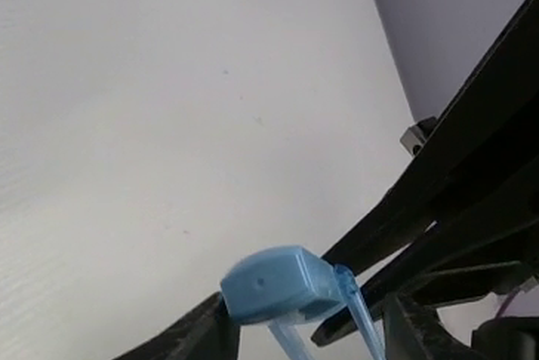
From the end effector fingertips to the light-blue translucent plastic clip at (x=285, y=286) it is 0.026 metres.
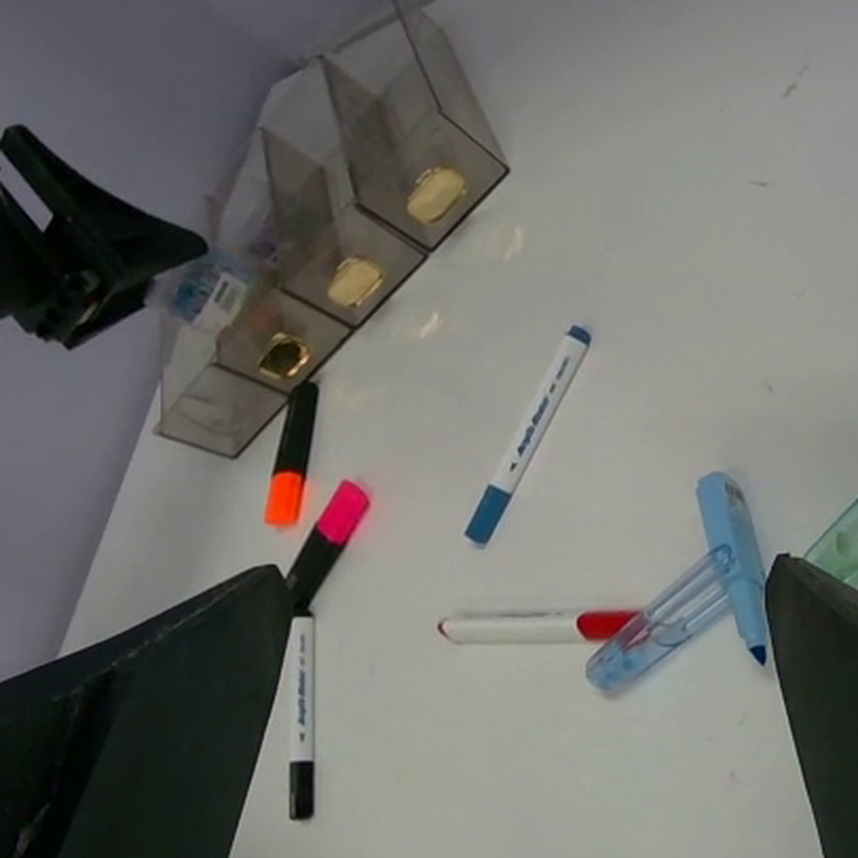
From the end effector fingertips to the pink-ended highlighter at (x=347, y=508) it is 0.373 metres.
